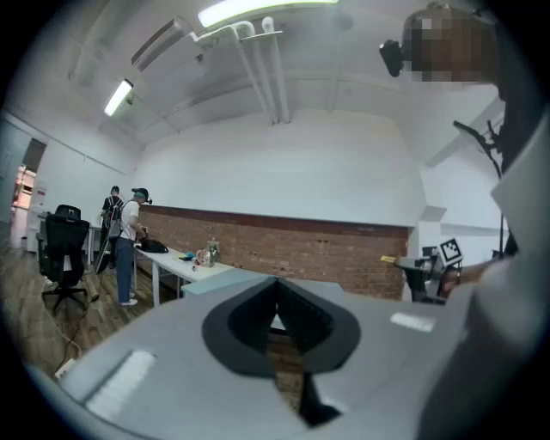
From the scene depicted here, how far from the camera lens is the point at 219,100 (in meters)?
1.527

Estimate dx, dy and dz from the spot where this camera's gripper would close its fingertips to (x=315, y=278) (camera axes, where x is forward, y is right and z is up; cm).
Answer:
(116.7, 41.3, -61.1)

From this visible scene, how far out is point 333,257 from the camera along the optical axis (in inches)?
50.68

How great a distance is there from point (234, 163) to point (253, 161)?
0.279 metres

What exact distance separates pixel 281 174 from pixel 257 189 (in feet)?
1.062

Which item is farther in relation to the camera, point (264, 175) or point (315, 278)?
point (264, 175)

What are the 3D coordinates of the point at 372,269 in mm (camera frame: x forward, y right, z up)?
(1174, 1049, -578)

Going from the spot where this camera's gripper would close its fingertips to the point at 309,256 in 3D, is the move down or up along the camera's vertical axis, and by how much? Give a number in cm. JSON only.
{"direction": "down", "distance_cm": 37.6}

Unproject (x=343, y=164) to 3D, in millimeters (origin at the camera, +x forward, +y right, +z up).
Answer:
(1312, 752, 583)

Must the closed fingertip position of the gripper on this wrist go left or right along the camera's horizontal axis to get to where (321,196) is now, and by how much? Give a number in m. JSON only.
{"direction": "right", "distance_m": 0.463}

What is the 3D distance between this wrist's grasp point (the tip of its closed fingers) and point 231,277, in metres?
1.206

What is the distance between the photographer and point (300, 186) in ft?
4.457

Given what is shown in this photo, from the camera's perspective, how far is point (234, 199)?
1487 millimetres

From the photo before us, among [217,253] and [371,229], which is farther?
[217,253]

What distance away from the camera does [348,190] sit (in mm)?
1251

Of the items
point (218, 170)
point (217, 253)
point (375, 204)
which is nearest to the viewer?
point (375, 204)

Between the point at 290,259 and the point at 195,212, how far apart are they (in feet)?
4.886

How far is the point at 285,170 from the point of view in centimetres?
142.9

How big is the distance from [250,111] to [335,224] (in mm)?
2093

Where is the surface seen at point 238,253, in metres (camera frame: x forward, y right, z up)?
(1.496, -0.451, -0.439)

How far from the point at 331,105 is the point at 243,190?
166.7cm

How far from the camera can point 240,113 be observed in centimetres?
176.1

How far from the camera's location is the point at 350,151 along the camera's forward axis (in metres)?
1.324

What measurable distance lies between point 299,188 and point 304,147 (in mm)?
550

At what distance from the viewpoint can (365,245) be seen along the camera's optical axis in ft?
4.071

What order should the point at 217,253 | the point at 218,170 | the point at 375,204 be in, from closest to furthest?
the point at 375,204
the point at 217,253
the point at 218,170

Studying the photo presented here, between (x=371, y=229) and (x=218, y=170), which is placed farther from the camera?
(x=218, y=170)
